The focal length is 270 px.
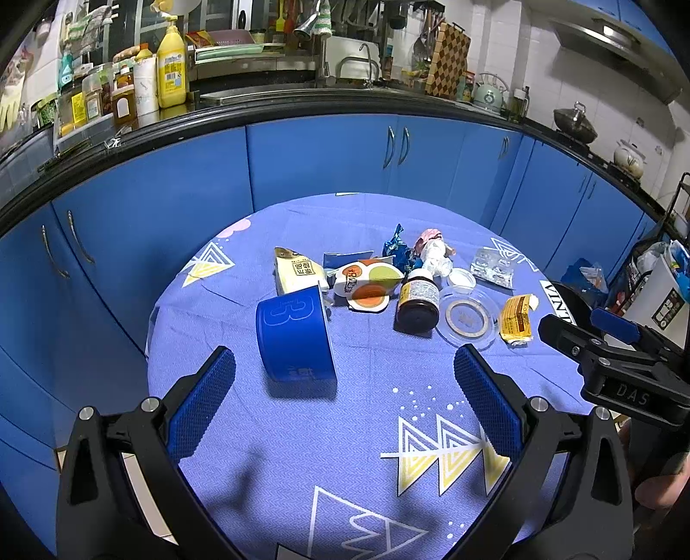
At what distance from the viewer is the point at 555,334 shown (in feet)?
0.402

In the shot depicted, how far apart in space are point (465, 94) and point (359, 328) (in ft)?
5.739

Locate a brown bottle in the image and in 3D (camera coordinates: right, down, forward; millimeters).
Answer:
[417, 302], at (73, 25, 255)

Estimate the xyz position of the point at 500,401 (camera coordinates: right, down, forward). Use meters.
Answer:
(0.052, 0.041, 0.069)

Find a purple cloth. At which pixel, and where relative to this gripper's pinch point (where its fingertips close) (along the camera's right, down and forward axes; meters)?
[345, 431], offset (0.002, 0.095, 0.066)

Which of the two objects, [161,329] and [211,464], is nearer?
[211,464]

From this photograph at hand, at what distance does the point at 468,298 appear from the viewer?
1.050ft

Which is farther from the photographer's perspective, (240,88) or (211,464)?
(240,88)

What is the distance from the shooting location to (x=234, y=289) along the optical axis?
0.980 ft

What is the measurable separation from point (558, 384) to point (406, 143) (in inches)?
25.08

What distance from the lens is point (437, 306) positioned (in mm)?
256

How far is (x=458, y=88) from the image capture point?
1.210 m

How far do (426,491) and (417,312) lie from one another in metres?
0.172

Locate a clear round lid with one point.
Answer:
(468, 318)

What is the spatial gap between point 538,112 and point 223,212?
2.071m

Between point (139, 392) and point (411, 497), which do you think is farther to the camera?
point (139, 392)

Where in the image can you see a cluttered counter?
[130,95]

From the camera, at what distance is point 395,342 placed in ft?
0.874

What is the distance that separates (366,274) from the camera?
11.19 inches

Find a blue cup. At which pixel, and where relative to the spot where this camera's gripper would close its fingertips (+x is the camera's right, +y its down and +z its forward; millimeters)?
[296,340], offset (-33, 9, 47)

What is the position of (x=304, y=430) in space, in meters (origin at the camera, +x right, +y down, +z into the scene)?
(-0.033, 0.127, 0.193)

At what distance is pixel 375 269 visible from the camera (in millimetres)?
291

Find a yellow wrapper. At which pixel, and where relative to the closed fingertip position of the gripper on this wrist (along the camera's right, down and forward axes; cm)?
(516,319), offset (20.7, 1.6, 13.6)
